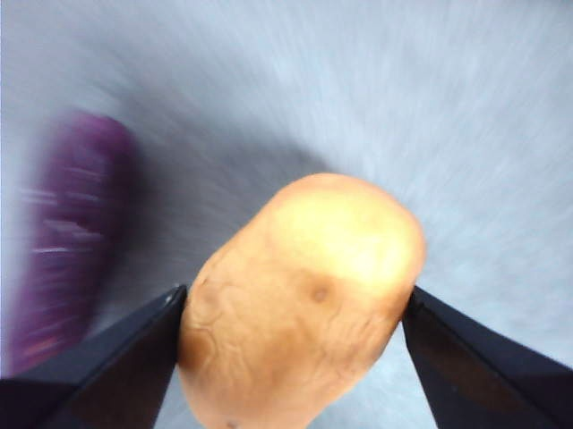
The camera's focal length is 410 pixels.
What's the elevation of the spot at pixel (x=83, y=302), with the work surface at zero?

about 1.7 centimetres

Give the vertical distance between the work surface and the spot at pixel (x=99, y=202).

about 2.8 centimetres

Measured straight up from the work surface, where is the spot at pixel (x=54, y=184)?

about 3.9 centimetres

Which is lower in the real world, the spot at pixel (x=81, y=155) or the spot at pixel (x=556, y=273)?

the spot at pixel (x=556, y=273)

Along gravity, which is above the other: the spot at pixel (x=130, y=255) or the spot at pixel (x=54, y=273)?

the spot at pixel (x=54, y=273)

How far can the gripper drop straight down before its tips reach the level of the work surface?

about 6.3 centimetres

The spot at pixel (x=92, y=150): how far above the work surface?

about 3.2 centimetres

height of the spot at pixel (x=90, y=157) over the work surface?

about 3.2 centimetres

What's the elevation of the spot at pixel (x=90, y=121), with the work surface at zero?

about 3.0 centimetres

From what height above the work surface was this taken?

about 19.6 centimetres

